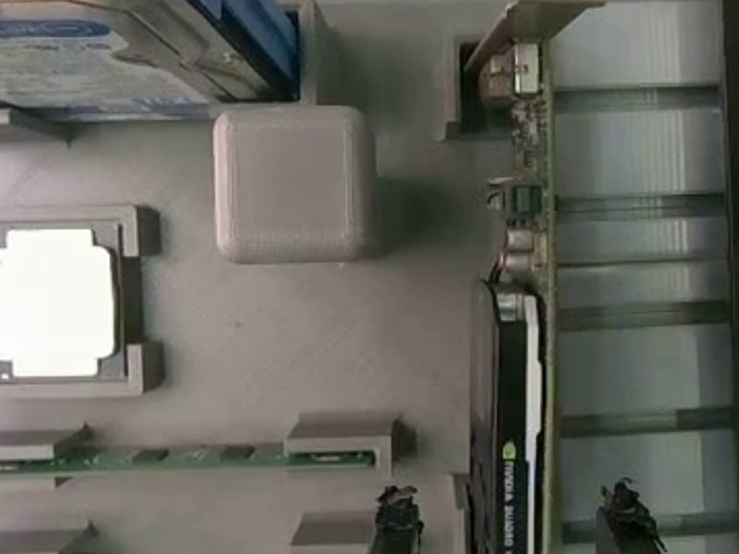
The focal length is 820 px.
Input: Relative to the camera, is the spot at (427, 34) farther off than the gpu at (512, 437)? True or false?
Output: True
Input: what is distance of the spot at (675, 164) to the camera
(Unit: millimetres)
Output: 286 millimetres
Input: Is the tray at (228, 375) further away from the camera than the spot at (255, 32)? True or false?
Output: True
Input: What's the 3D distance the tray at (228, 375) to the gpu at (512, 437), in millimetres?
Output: 122 millimetres
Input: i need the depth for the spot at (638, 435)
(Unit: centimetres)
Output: 29.1 centimetres
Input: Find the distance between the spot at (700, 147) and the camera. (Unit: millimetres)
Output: 285 millimetres
